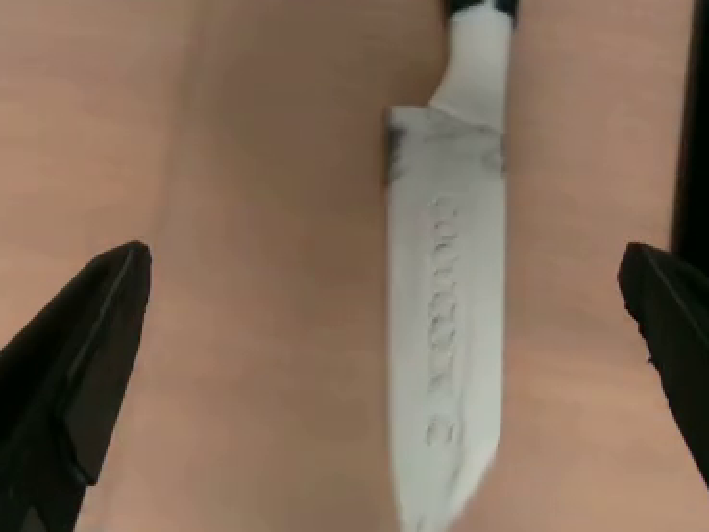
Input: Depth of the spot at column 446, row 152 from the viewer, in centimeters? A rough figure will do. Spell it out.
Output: Twenty-four centimetres.
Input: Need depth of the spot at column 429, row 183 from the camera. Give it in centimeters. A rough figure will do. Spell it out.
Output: Twenty-four centimetres.
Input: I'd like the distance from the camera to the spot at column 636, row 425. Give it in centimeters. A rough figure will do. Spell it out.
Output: Twenty-four centimetres.
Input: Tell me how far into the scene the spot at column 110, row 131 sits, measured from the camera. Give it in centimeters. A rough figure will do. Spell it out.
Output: Twenty-five centimetres.
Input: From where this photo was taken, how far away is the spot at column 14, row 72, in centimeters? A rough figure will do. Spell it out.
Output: Twenty-five centimetres.
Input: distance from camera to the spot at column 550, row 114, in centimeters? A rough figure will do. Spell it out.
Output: Twenty-six centimetres.
